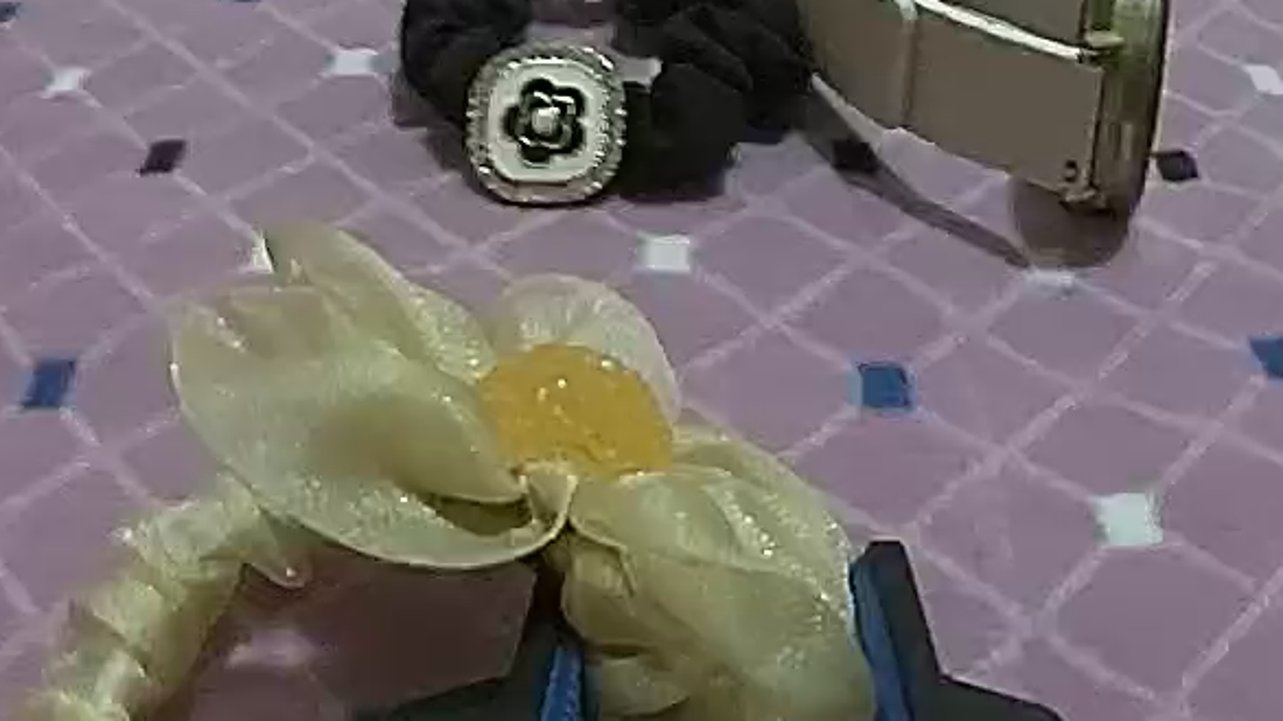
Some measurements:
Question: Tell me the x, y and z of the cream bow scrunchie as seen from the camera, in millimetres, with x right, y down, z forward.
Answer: [-28, 11, 104]

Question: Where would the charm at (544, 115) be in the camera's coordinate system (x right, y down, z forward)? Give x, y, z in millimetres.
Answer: [-23, -20, 190]

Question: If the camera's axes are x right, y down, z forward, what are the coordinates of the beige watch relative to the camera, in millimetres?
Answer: [40, -30, 177]

